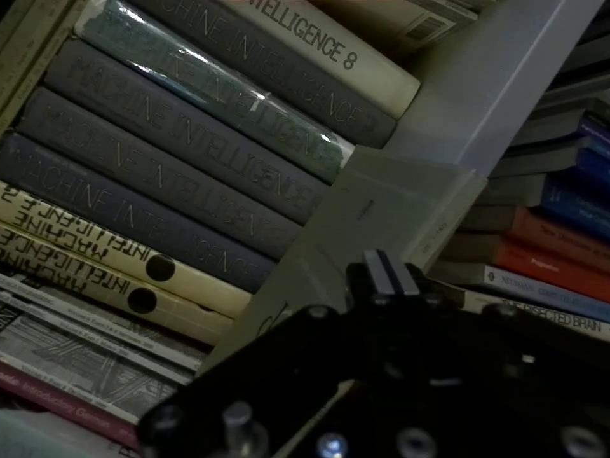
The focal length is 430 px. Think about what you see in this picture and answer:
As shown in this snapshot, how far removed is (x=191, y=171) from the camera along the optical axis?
35.6 centimetres

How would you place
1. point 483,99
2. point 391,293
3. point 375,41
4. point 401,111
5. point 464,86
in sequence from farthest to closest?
point 375,41
point 401,111
point 464,86
point 483,99
point 391,293

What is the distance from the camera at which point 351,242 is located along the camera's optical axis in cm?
27.4

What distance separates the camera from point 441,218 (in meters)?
0.215

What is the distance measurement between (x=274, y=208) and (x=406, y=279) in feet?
0.799

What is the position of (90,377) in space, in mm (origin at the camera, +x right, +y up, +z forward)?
(-161, -111, 324)

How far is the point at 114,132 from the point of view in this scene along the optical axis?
0.340m

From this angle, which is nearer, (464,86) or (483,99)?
(483,99)

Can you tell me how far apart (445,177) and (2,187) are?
0.321m

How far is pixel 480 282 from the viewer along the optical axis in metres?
0.437

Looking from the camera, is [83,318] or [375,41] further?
[375,41]

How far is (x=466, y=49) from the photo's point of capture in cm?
35.1

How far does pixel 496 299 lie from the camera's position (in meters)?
0.441

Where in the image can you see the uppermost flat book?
(357, 203)

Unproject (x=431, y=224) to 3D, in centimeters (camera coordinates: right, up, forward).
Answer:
(6.3, 0.2, 21.6)

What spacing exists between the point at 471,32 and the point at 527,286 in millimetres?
257

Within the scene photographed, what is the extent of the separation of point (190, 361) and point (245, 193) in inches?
5.94

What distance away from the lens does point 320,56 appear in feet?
1.210
